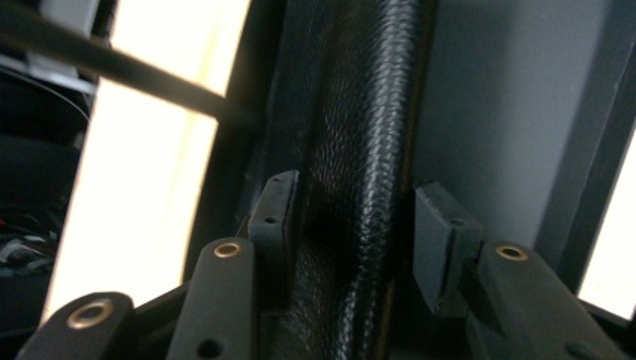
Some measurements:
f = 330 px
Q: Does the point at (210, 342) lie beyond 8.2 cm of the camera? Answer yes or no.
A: no
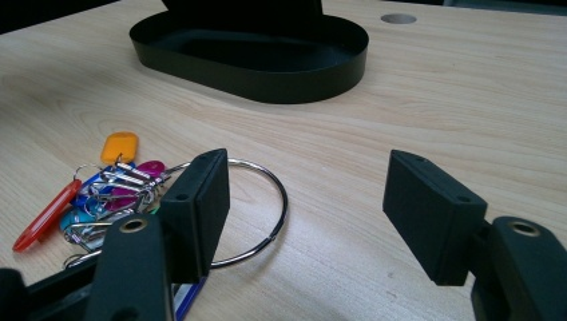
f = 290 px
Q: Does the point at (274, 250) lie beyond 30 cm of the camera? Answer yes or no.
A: no
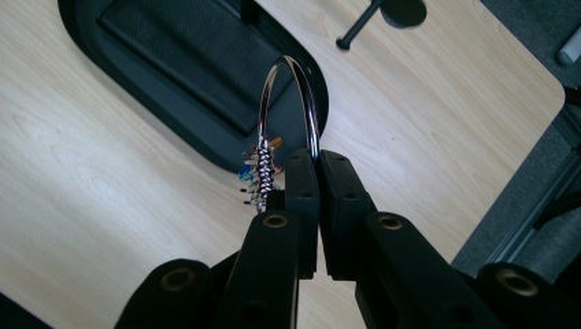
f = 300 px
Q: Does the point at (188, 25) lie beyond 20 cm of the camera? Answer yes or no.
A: yes
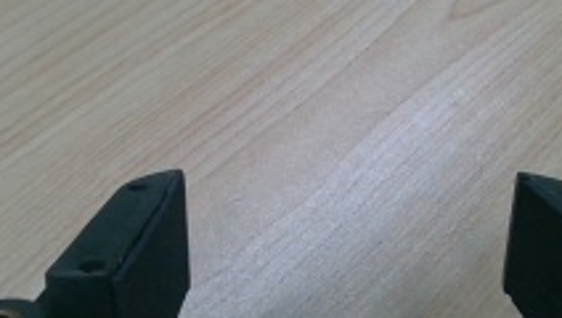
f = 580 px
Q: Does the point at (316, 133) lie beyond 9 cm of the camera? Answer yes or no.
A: yes
